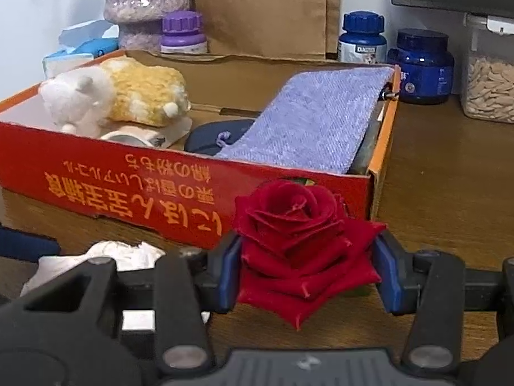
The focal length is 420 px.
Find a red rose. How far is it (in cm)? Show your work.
Position in the image: (303, 248)
Edges: (242, 248), (371, 264)
Span in pixels = √((371 - 242)² + (264 - 248)²) = 130 px
Actual span ≈ 3.8 cm
Distance from the camera = focal length · actual span / span in pixels = 420 · 3.8 / 130 = 12.3 cm
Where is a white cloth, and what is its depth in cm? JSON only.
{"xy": [48, 264], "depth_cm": 21.0}
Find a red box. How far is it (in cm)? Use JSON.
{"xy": [179, 195], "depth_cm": 23.5}
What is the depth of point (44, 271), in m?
0.20
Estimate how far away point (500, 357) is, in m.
0.05
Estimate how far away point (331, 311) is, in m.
0.21
